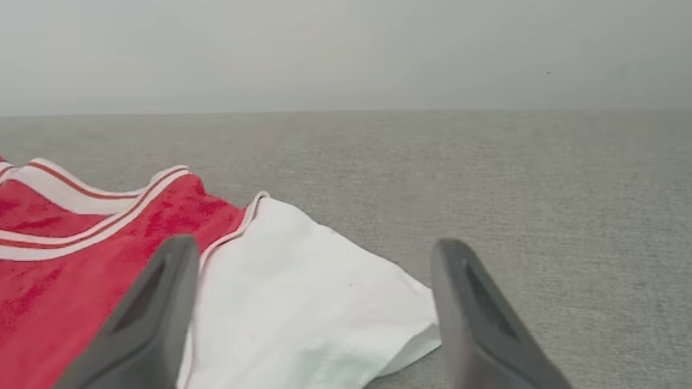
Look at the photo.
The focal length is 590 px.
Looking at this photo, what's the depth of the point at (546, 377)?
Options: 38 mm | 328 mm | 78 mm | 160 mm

78 mm

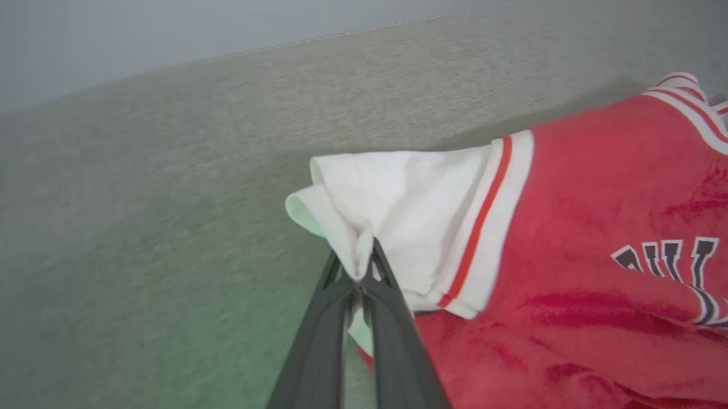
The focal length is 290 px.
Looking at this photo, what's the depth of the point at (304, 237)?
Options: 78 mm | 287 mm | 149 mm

149 mm

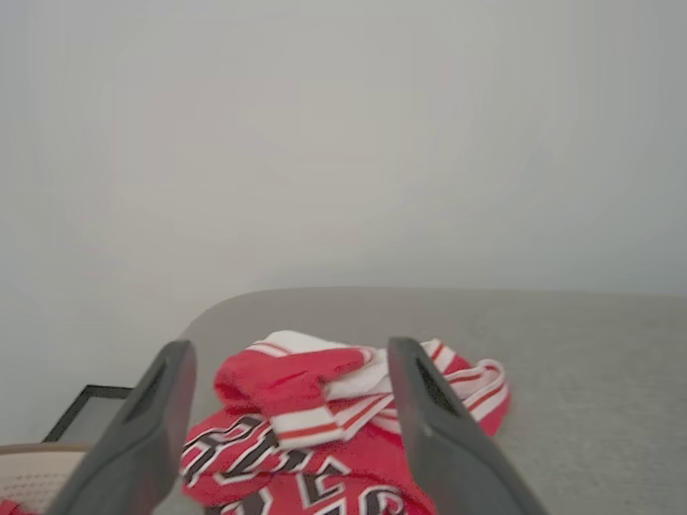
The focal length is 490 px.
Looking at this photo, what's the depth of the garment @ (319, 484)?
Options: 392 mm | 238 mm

238 mm

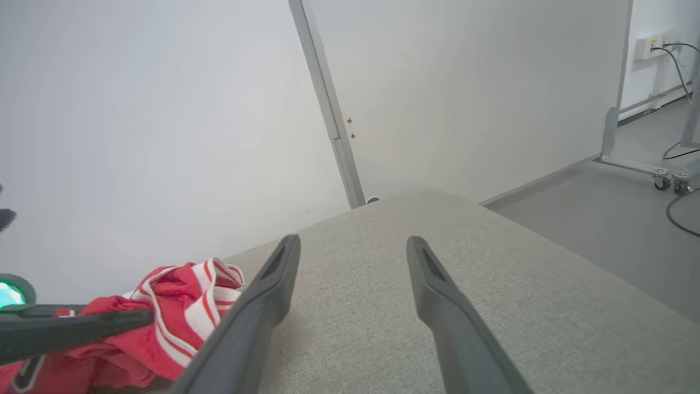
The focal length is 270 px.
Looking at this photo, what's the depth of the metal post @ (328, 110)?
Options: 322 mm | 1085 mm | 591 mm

591 mm

